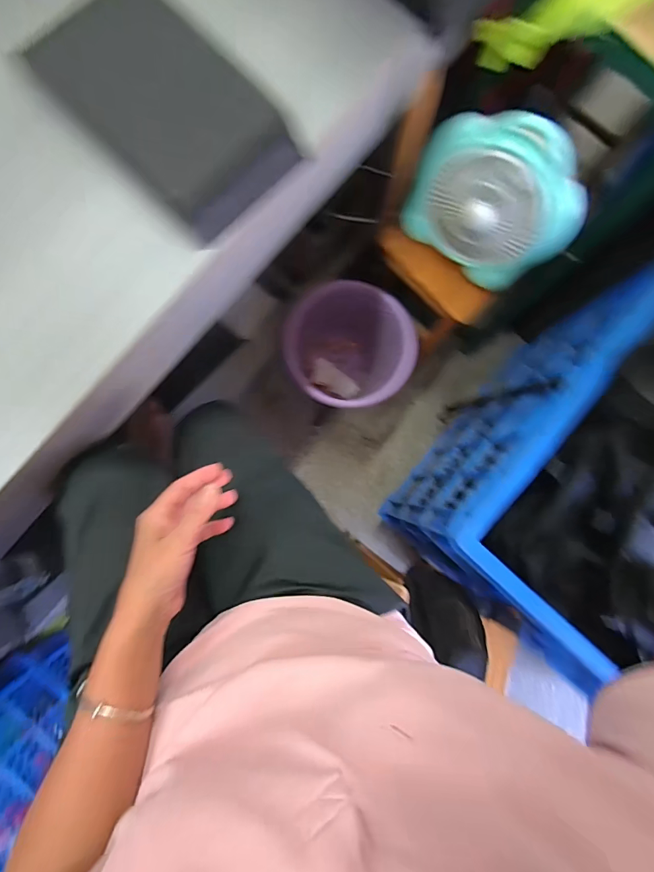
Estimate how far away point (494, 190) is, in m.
0.62
